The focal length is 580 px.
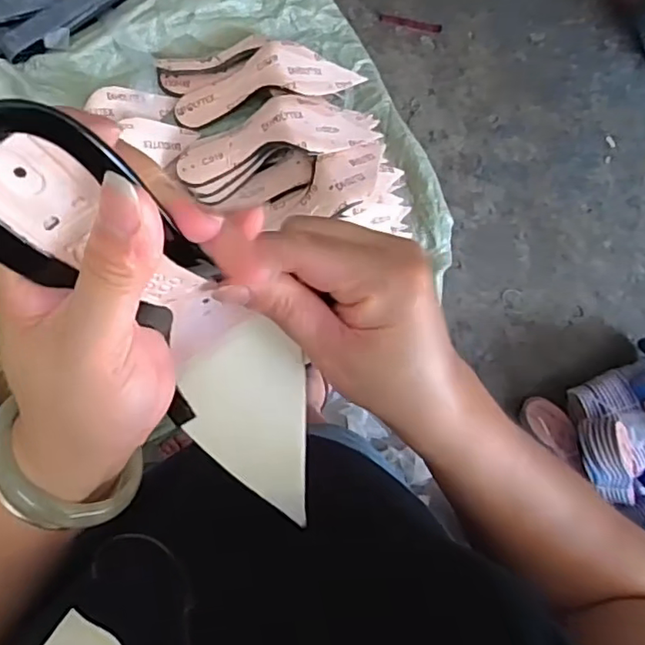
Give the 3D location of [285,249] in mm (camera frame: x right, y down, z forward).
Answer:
(-16, -30, 235)

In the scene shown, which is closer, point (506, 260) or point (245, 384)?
point (245, 384)

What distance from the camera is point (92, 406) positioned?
0.182 m

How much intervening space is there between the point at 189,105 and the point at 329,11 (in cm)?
24.0

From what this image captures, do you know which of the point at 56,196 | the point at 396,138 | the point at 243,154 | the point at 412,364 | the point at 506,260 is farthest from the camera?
the point at 506,260

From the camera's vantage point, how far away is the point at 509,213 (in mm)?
1623

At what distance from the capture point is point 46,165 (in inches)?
6.20

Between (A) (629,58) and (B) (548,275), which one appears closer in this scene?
(B) (548,275)

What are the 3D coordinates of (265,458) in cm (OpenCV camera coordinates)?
(-3.0, 7.0, 29.9)

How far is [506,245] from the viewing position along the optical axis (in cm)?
162.3

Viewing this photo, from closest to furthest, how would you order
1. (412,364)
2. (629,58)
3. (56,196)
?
(56,196)
(412,364)
(629,58)

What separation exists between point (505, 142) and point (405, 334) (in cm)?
160.0

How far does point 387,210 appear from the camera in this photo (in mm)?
742

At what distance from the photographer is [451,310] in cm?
157.9

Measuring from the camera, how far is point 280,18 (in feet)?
2.517

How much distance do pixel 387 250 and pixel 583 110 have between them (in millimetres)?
1706

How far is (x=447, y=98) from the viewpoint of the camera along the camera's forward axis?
160.9cm

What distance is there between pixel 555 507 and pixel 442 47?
5.285 ft

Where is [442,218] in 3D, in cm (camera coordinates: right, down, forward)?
(15.6, -14.1, 79.3)

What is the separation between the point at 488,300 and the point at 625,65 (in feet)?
2.839

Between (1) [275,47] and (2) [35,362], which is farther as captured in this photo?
(1) [275,47]

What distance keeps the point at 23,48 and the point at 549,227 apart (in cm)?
138.6

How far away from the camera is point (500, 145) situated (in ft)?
5.450
